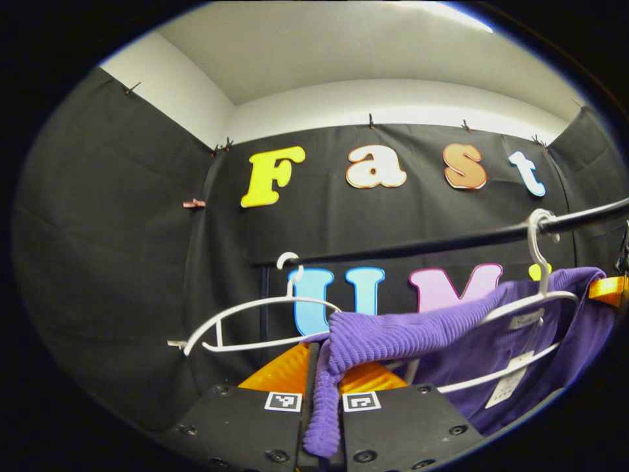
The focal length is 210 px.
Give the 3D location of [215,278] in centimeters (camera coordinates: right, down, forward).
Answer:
(-42.5, 20.3, 81.2)

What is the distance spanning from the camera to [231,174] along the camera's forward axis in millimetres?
994

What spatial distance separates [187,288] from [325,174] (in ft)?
2.66

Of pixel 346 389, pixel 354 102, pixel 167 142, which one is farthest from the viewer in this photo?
pixel 354 102

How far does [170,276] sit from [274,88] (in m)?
2.33

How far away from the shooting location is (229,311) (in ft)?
0.93

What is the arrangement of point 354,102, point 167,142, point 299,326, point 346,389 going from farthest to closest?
1. point 354,102
2. point 167,142
3. point 299,326
4. point 346,389

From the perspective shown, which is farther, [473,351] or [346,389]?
[473,351]

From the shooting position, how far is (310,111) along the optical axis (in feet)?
4.86

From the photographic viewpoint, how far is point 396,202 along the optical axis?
68.9 cm

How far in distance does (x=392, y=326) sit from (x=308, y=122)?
5.514 ft

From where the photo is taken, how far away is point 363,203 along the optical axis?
2.379 ft

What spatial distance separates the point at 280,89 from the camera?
1790mm

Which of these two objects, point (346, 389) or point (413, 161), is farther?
point (413, 161)

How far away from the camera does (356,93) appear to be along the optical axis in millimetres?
1448

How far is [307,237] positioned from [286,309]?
0.30 metres

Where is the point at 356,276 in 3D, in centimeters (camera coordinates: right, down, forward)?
(13.3, 14.7, 65.0)

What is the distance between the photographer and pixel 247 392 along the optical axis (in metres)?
0.06

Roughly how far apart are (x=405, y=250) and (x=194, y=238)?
0.93m

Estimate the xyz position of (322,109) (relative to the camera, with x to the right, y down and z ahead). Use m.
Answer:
(0.056, -1.202, 1.450)

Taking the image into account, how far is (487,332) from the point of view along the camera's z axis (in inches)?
4.88

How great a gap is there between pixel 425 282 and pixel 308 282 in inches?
15.13
